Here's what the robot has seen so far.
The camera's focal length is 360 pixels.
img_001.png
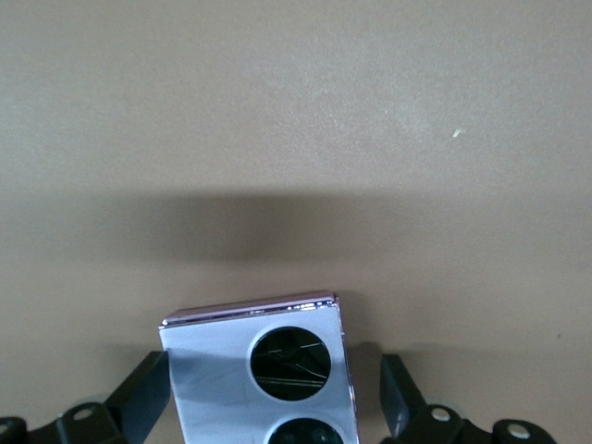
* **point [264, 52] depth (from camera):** 139 millimeters
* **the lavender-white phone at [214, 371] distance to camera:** 143 millimeters
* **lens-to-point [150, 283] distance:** 154 millimeters
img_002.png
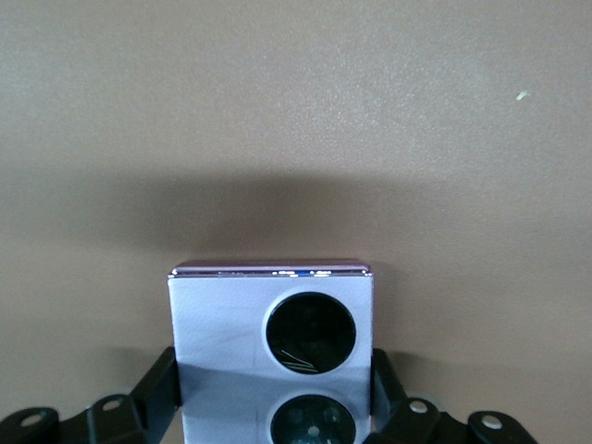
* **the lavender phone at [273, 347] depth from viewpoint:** 128 millimeters
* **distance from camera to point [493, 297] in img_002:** 138 millimeters
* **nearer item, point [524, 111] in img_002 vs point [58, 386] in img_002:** Point [524, 111] in img_002
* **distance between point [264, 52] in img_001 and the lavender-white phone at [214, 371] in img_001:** 128 millimeters
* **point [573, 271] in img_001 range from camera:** 146 millimeters
